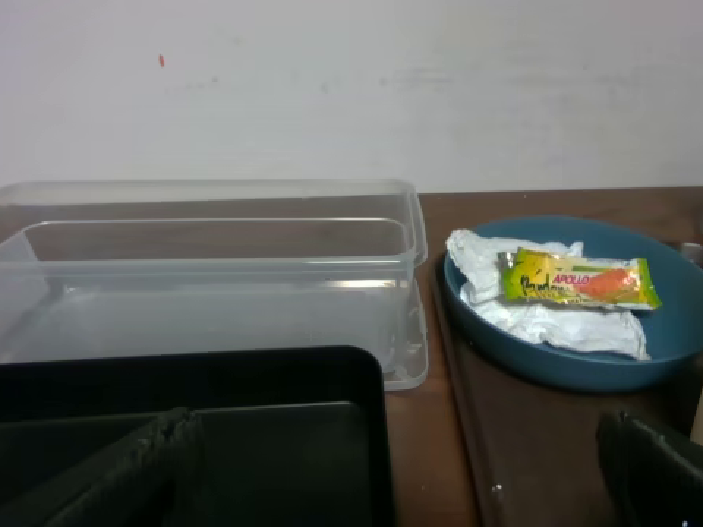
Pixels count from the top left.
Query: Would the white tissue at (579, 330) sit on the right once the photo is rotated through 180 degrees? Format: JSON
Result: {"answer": "no"}
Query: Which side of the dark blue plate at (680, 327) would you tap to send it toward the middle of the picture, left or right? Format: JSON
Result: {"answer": "right"}
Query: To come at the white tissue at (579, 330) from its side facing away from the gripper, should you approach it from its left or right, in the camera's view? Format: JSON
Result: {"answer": "right"}
